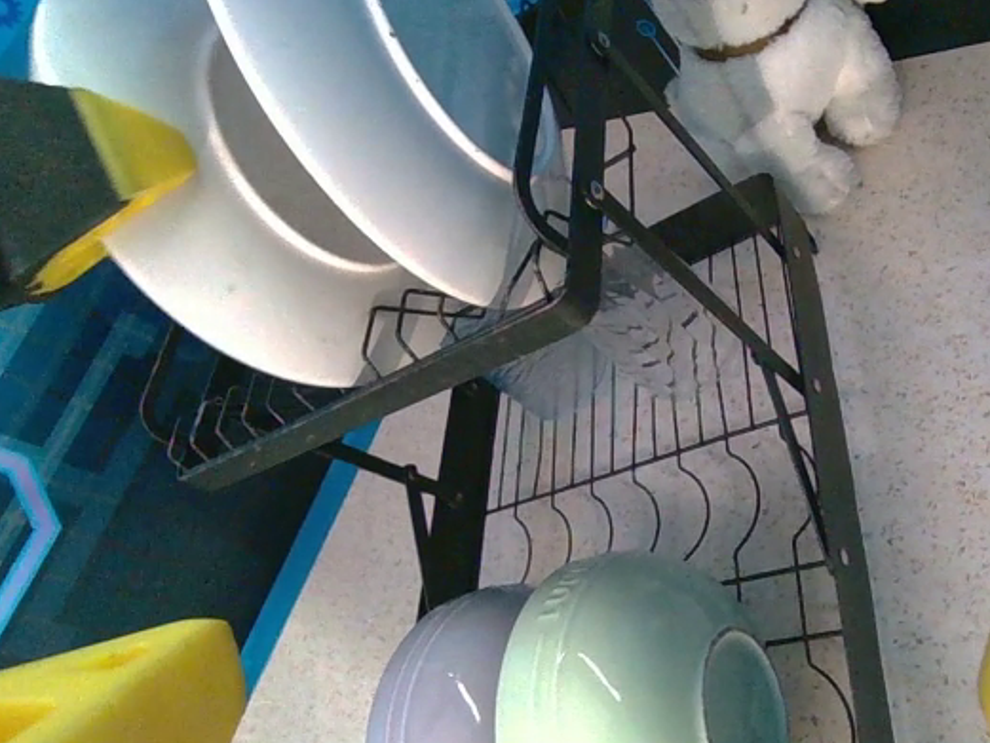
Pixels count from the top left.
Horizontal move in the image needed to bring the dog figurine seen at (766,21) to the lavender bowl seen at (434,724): left.
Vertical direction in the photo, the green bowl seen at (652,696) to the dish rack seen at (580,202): up.
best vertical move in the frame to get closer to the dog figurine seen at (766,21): up
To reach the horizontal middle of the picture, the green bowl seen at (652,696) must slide left.
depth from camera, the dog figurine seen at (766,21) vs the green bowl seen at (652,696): farther
